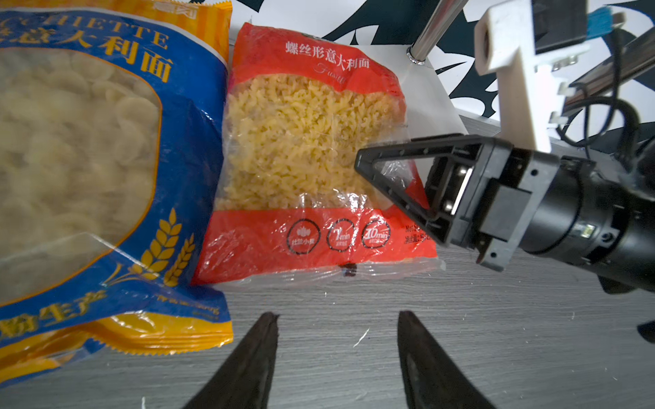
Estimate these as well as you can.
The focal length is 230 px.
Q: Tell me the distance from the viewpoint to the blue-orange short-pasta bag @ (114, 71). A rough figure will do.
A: 5 in.
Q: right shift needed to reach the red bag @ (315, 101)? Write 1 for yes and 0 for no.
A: 0
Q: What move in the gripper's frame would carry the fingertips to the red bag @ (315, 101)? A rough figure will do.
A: Left: 1 in, up: 3 in and forward: 5 in.
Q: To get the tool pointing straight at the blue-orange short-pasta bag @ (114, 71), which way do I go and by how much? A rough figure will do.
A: Left: 5 in and up: 4 in.
